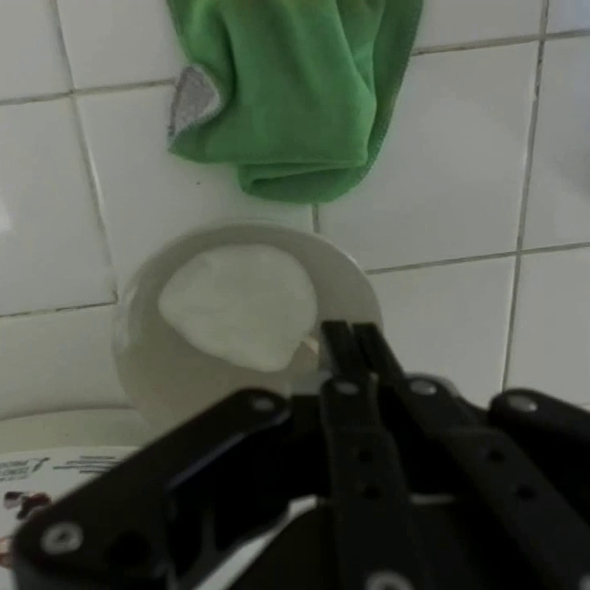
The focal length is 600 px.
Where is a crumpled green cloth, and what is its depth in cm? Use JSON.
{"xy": [298, 106], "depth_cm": 26.0}
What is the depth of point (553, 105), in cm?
29.8
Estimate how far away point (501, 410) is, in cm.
11.7
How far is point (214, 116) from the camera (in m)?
0.272
